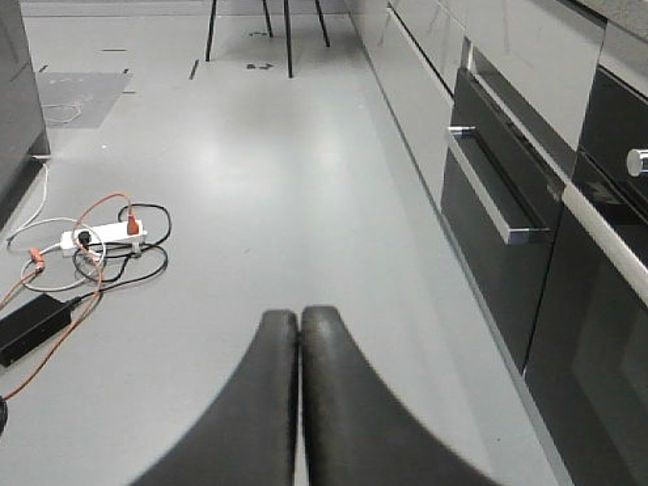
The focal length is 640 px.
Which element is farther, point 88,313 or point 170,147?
point 170,147

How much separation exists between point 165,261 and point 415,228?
0.705 m

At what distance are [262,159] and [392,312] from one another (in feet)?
2.871

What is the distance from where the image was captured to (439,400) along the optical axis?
52.98 inches

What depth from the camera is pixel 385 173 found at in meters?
2.137

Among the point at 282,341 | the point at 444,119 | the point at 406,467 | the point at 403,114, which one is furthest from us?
the point at 403,114

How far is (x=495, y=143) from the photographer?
129.8 cm

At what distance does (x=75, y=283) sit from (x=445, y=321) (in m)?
0.903

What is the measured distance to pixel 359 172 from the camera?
2.143m

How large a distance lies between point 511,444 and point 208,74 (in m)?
2.183

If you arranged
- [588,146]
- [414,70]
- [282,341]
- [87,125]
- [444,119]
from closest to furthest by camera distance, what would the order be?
[282,341] < [588,146] < [444,119] < [414,70] < [87,125]

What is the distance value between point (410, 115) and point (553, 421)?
3.978 feet

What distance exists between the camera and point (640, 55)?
76.4 cm

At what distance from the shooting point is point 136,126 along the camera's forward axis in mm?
2408

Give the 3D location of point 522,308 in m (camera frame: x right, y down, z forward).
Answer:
(0.366, 0.119, 1.232)

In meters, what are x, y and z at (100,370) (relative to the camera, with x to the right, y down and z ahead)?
(-0.469, 0.265, 1.372)

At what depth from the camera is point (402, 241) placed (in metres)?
1.809

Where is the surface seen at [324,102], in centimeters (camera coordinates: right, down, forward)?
(0.0, -57.7, 263.5)

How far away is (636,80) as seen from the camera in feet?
2.550

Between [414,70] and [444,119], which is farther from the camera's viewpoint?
[414,70]

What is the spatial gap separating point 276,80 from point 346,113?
0.469 meters

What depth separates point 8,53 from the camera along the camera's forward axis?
5.981 feet

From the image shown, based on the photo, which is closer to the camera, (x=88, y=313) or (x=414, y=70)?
(x=88, y=313)
